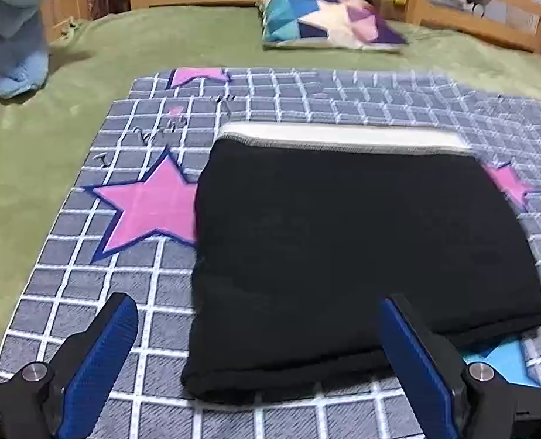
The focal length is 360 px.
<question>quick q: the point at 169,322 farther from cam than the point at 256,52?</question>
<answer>no</answer>
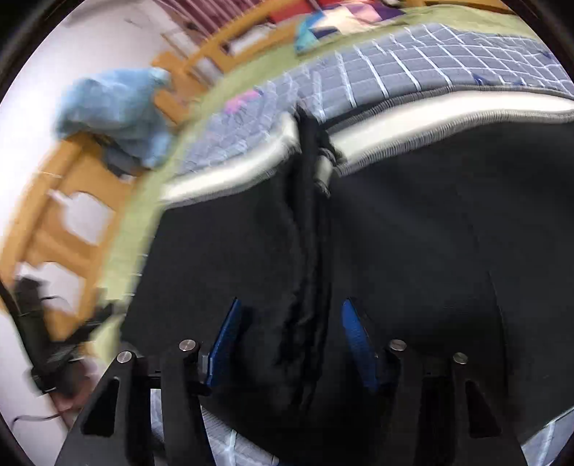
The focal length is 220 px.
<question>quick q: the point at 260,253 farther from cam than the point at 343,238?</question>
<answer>yes</answer>
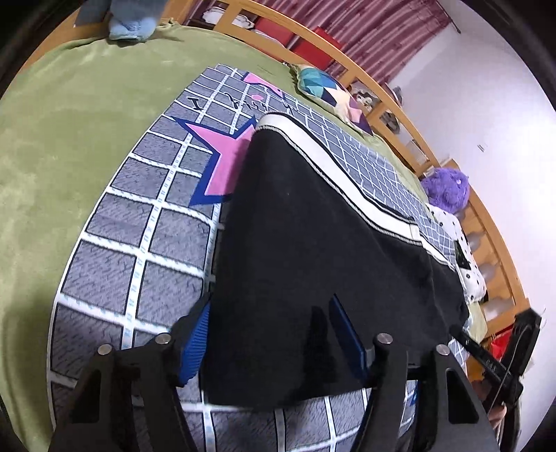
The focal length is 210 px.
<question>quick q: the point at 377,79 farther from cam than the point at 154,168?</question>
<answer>yes</answer>
